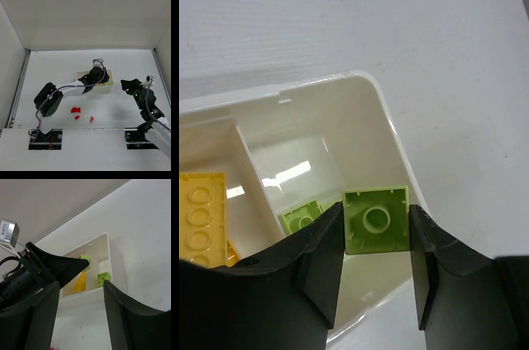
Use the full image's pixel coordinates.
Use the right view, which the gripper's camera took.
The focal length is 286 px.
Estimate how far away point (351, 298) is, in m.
0.183
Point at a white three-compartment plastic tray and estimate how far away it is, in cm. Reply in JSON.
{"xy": [371, 139], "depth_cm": 21.0}
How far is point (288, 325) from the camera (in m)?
0.071
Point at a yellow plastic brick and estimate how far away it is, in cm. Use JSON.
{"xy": [195, 219], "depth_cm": 18.6}
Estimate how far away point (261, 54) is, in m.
0.247
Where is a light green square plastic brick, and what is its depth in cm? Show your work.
Location: (375, 219)
Opposite edges: (375, 189), (379, 252)
Apparent size = √((379 - 375)² + (252 - 189)²) = 63 px
Physical size ≈ 3.1 cm
Depth = focal length × physical size / apparent size = 286 × 3.1 / 63 = 14.1 cm
